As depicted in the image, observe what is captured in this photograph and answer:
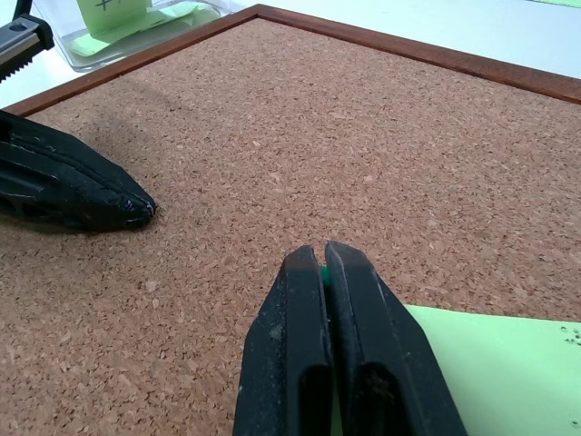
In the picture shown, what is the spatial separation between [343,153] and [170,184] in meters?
0.07

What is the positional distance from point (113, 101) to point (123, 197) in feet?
0.36

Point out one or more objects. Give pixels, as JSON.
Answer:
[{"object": "green note", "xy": [490, 363]}]

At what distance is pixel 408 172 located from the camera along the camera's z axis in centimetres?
13.5

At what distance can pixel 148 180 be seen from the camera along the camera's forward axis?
0.488 ft

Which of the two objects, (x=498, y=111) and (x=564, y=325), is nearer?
(x=564, y=325)

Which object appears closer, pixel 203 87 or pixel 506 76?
pixel 506 76

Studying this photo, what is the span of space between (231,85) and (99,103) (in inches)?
3.01

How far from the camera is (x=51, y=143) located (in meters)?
0.12

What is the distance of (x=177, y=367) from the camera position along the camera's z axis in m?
0.09

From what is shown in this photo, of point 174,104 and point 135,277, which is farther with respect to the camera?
point 174,104

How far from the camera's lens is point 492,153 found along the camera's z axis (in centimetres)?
13.8

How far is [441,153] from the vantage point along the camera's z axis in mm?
141

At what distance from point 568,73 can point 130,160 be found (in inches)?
9.21

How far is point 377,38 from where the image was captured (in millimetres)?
217

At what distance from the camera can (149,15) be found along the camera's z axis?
0.999 ft

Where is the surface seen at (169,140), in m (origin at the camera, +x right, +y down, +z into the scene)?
(-0.055, -0.037, 0.168)

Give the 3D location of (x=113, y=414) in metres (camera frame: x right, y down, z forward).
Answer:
(-0.042, 0.048, 0.087)
